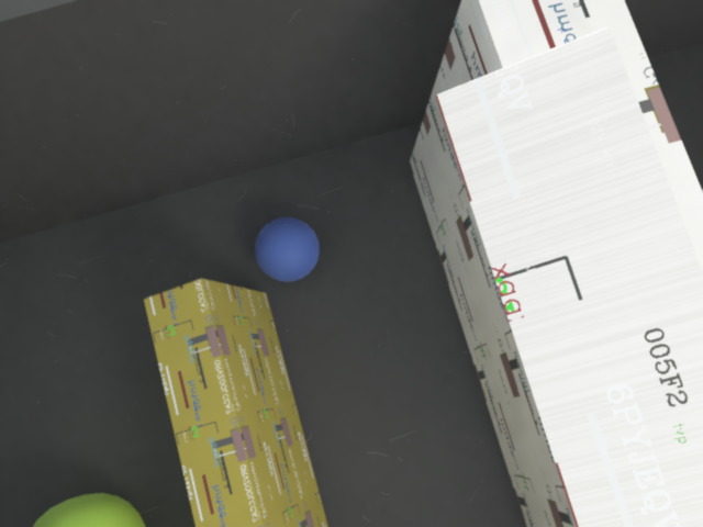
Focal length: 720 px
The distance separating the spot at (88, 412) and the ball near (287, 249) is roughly 16.4 centimetres.
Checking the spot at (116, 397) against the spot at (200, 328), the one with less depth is the spot at (200, 328).
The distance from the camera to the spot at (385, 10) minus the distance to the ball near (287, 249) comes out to -9.4 centimetres.
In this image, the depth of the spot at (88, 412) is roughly 45.0 centimetres.
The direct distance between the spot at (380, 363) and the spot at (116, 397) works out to 16.7 centimetres.
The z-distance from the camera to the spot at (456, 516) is 42.9 centimetres.
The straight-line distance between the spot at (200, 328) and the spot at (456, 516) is 19.3 centimetres.
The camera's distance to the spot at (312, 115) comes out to 42.0 centimetres.
